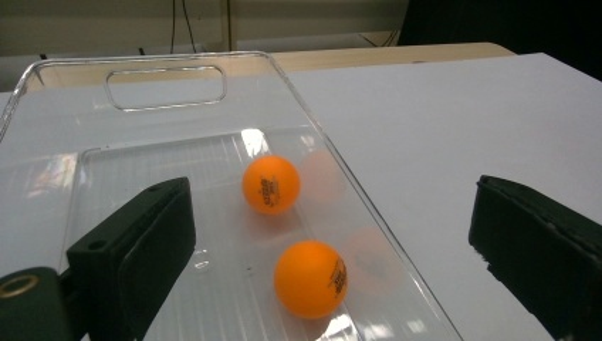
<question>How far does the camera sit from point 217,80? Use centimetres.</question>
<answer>35.4 cm.</answer>
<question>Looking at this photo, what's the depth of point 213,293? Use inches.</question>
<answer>7.2 in.</answer>
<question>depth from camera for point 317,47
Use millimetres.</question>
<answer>1623 mm.</answer>
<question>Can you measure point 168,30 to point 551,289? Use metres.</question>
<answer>1.493 m.</answer>
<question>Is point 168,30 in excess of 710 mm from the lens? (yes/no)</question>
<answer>Yes.</answer>
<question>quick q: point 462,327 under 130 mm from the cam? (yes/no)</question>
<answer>No.</answer>
